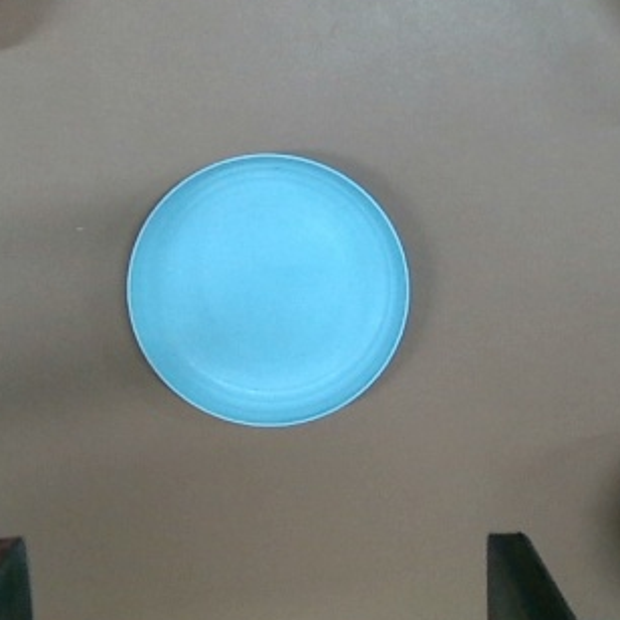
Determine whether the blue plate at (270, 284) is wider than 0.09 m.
Yes
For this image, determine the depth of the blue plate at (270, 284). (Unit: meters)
0.575
